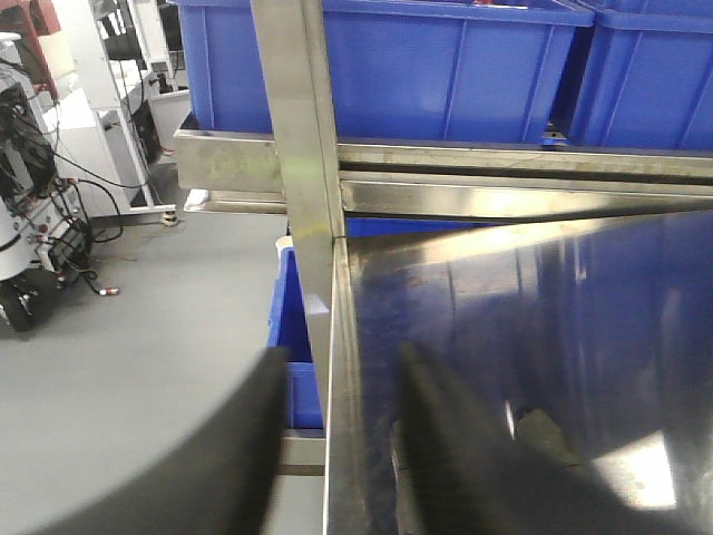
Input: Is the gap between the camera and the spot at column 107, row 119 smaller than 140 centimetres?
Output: no
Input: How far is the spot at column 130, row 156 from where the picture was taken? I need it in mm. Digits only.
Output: 2289
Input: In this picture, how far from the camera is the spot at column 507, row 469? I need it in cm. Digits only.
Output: 7.2
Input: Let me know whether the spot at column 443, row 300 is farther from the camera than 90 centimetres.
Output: no
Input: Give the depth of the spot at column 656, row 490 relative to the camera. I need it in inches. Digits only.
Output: 14.0
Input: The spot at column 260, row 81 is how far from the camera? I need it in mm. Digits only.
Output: 648
